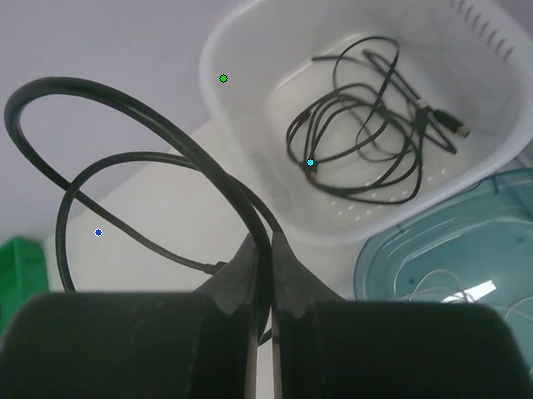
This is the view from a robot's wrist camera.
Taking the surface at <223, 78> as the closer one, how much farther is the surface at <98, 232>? 20.6 cm
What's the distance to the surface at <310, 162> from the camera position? 50.9 cm
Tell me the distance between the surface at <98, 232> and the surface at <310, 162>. 47.0 cm
